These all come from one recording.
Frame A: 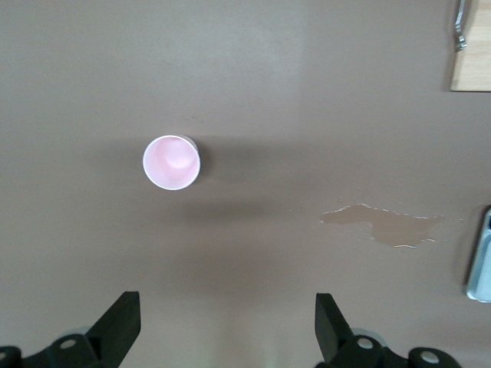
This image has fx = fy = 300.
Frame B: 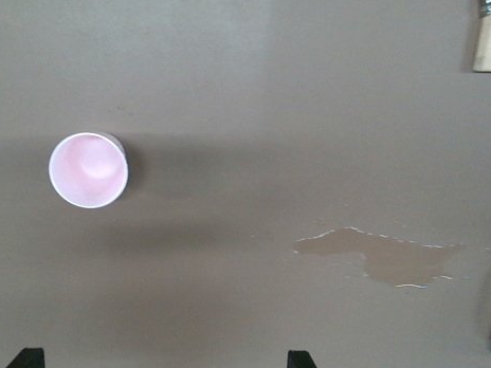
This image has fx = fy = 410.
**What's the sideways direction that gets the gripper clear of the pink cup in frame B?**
right

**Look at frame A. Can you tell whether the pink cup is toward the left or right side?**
left

